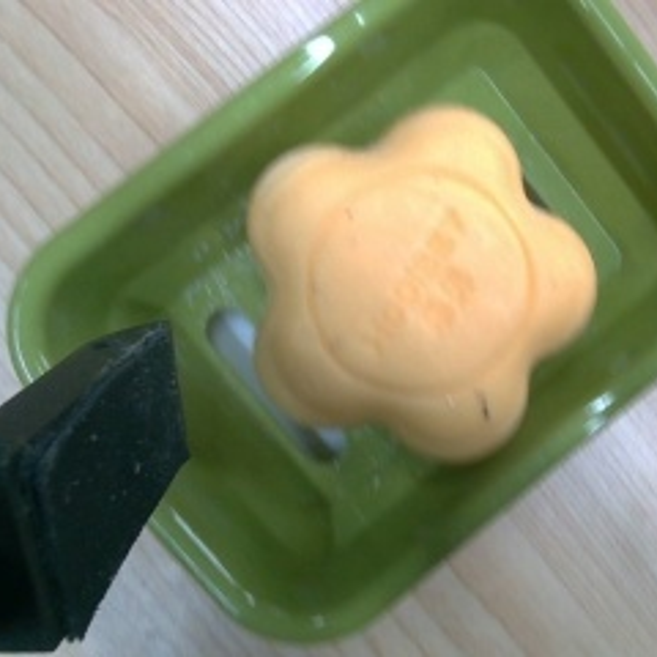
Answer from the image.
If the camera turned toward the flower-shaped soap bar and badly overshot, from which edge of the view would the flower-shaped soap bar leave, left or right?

left

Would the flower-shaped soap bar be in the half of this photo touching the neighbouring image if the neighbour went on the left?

no

